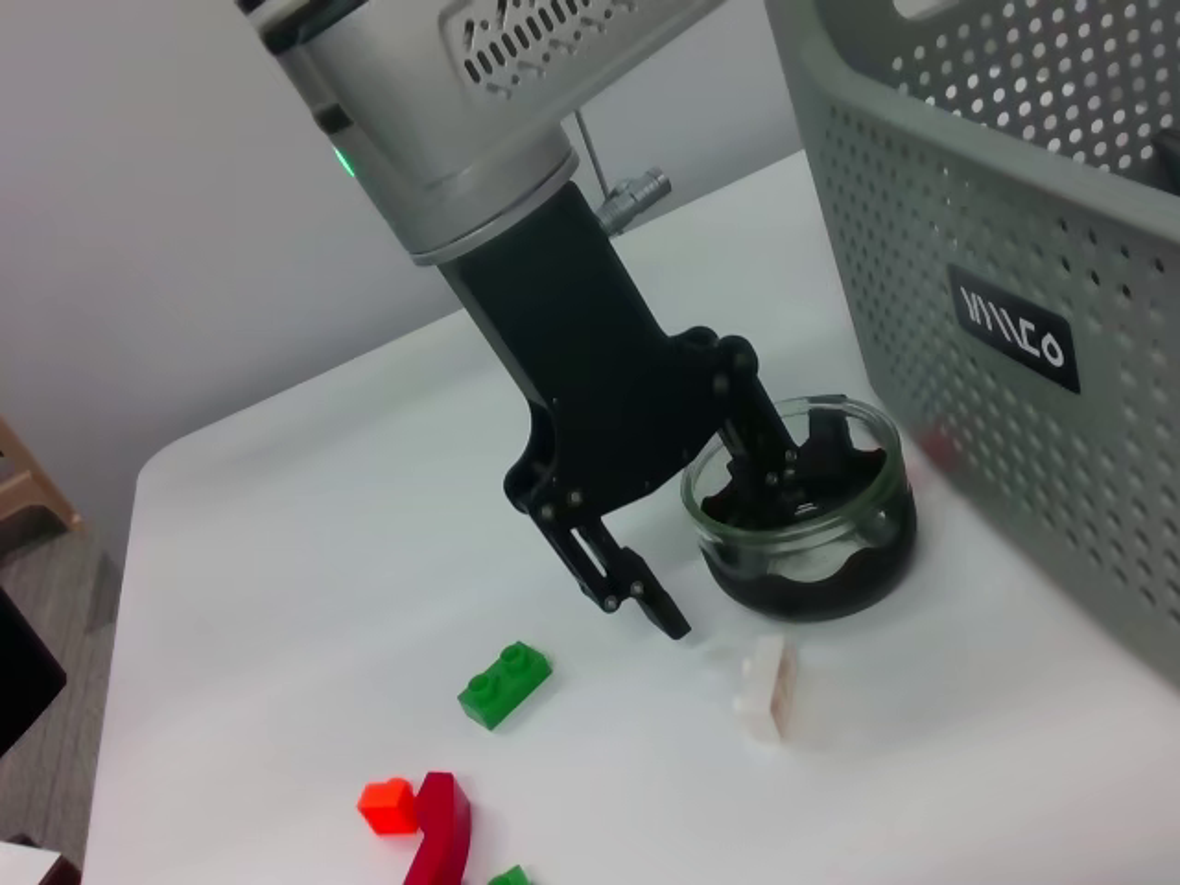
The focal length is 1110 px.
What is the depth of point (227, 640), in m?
0.490
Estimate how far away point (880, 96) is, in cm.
30.6
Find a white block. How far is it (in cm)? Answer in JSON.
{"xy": [760, 688], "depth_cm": 34.3}
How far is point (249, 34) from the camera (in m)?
0.597
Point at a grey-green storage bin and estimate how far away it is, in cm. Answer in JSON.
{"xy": [1033, 166], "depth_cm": 24.4}
